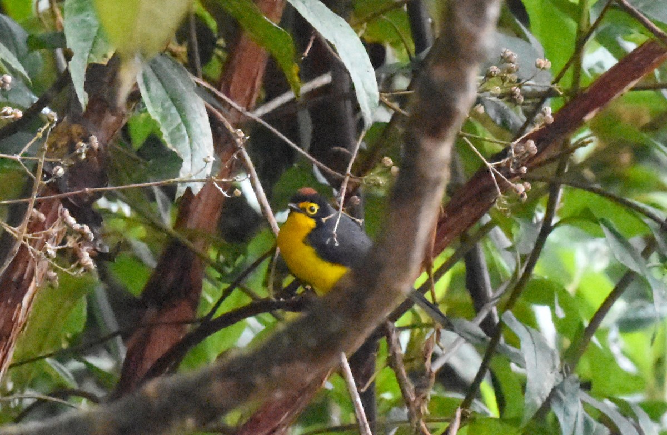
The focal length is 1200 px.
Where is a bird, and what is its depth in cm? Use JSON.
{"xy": [339, 251], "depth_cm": 73.7}
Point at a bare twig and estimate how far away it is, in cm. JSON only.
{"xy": [268, 126], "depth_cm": 55.6}
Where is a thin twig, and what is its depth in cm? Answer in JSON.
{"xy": [520, 281], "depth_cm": 61.5}
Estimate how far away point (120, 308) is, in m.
0.732
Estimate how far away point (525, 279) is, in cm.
61.2
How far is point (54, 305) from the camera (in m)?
0.599
